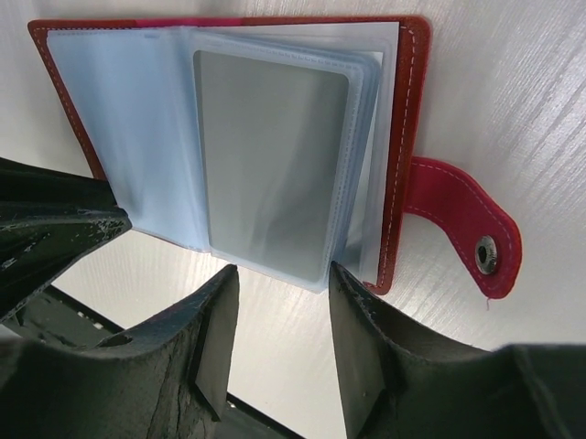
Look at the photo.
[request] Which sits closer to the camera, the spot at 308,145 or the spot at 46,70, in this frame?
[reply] The spot at 308,145, it seems.
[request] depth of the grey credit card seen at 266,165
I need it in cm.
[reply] Close to 13.4 centimetres.
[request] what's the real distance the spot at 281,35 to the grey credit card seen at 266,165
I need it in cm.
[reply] Roughly 4.4 centimetres in a straight line.
